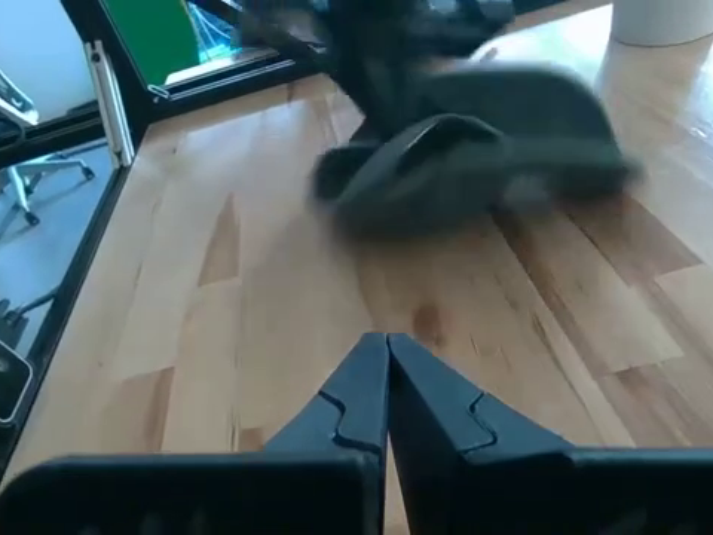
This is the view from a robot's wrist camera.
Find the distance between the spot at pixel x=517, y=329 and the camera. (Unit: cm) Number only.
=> 26.0
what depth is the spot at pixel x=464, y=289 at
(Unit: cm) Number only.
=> 28.9
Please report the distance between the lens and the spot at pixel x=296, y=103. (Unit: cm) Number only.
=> 56.2
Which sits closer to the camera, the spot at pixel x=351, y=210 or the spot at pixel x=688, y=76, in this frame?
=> spot at pixel x=351, y=210
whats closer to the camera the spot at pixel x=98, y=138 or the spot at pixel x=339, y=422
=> spot at pixel x=339, y=422
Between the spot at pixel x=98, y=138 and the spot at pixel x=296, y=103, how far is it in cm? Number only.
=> 29.3
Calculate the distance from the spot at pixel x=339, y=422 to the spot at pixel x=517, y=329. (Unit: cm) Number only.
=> 21.5
